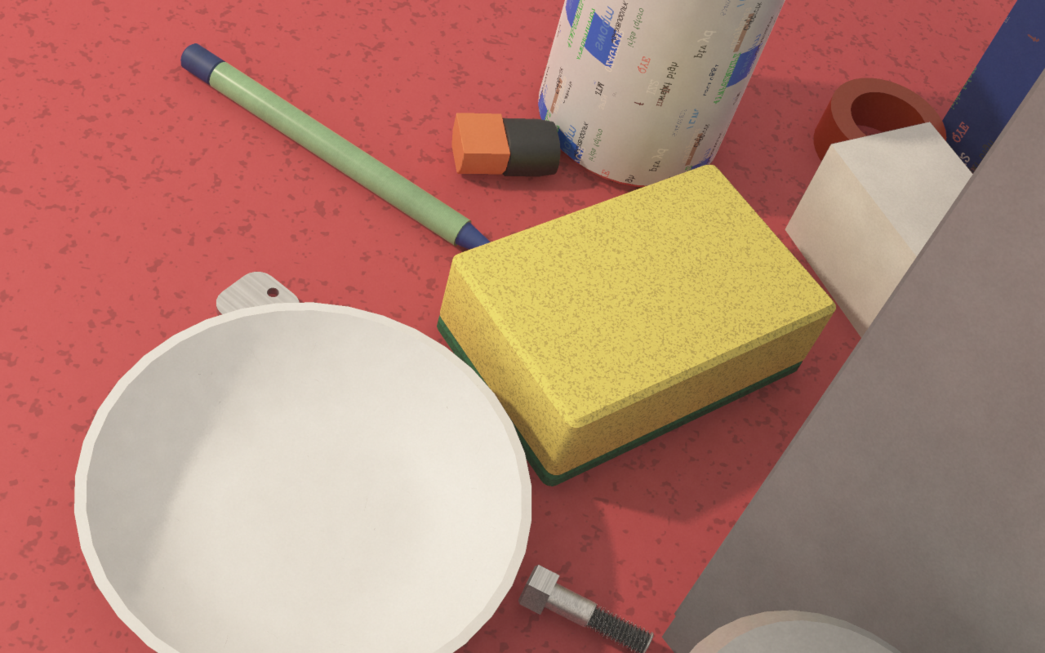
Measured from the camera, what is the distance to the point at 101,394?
399 mm

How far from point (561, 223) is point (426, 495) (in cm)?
10.1

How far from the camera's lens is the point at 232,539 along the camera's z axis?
0.375m

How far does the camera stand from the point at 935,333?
0.254 m

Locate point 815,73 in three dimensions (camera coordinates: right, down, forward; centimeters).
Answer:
(12.6, -10.9, 56.2)

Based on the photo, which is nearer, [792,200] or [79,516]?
[79,516]

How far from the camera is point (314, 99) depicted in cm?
49.3

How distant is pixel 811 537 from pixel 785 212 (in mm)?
220

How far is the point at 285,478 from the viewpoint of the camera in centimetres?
39.0

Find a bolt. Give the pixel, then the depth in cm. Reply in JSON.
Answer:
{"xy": [580, 610], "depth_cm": 37.7}

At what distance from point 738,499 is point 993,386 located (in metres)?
0.182

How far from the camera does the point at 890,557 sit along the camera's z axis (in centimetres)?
29.0

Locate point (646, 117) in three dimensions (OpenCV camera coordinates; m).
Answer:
(0.044, -0.075, 0.465)

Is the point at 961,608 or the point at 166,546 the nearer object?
the point at 961,608

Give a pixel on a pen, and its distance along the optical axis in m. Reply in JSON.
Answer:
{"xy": [332, 148], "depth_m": 0.467}

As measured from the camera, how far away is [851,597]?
30.7 centimetres

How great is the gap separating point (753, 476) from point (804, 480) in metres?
0.126

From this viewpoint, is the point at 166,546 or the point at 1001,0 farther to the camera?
the point at 1001,0

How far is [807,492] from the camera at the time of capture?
305mm
